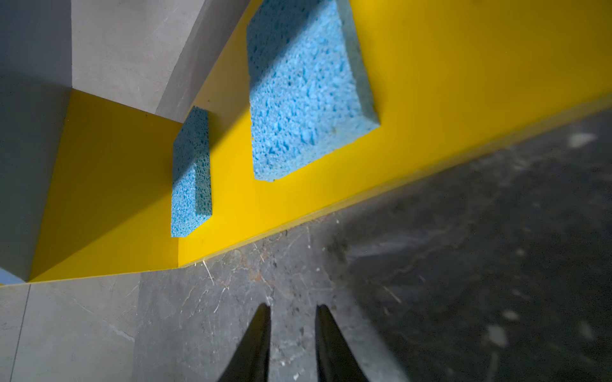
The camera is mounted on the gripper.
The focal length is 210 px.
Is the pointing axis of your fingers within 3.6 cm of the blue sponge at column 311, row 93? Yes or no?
No
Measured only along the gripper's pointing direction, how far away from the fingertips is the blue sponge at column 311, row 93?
Around 4.9 cm
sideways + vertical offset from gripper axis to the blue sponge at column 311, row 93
0.7 cm right and 8.1 cm up
